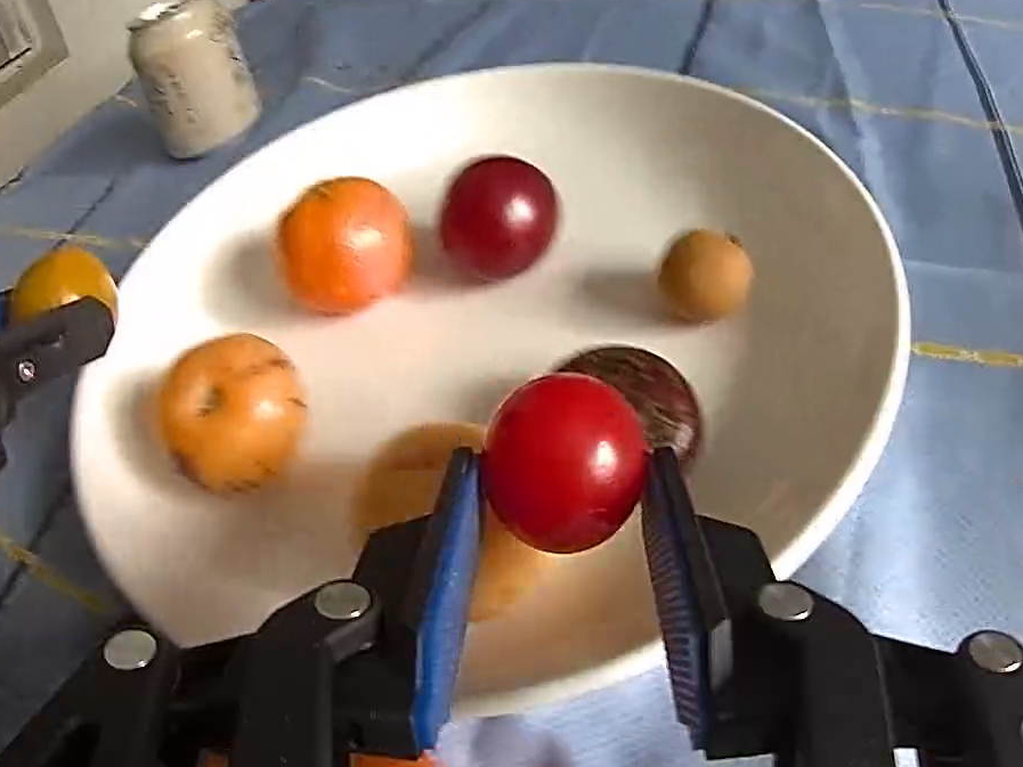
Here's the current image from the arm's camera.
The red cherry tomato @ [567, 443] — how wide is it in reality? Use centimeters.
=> 2.7 cm
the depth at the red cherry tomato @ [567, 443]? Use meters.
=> 0.111 m
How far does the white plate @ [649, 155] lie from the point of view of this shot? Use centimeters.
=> 26.8 cm
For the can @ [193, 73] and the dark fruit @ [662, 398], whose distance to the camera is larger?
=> the can
